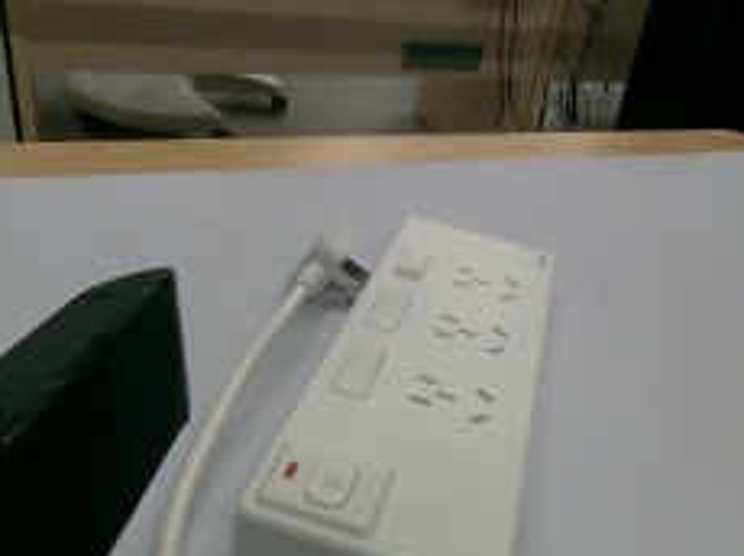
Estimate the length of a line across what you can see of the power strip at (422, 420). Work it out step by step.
Real size ≈ 8.2 cm
Edge pixels: (310, 390), (525, 449)
Size in pixels = √((525 - 310)² + (449 - 390)²) = 223 px
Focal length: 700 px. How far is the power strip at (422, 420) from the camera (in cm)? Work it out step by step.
Distance from the camera = focal length · real size / size in pixels = 700 · 8.2 / 223 = 25.7 cm
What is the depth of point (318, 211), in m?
0.430
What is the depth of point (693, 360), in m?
0.364
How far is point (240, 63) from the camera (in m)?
1.481
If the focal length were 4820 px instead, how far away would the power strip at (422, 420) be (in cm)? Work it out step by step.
Distance from the camera = focal length · real size / size in pixels = 4820 · 8.2 / 223 = 177.2 cm
